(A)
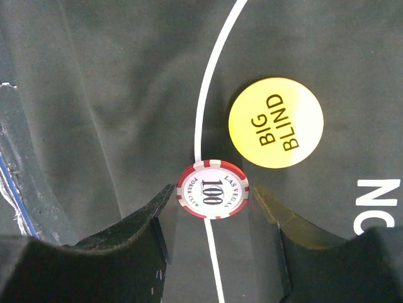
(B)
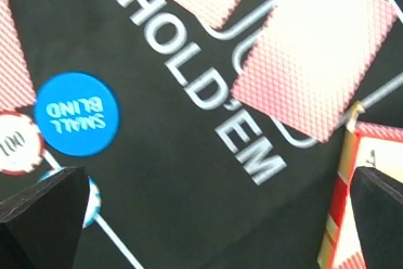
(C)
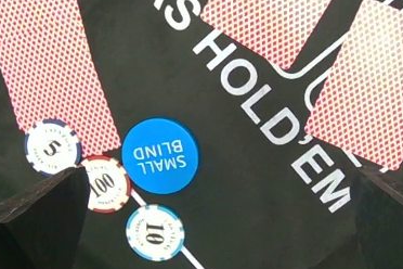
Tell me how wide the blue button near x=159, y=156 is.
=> 1.9 in
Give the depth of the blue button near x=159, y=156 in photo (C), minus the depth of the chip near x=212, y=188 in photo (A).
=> 6.1 in
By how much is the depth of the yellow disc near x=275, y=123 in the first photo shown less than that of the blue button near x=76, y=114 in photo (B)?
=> 5.1 in
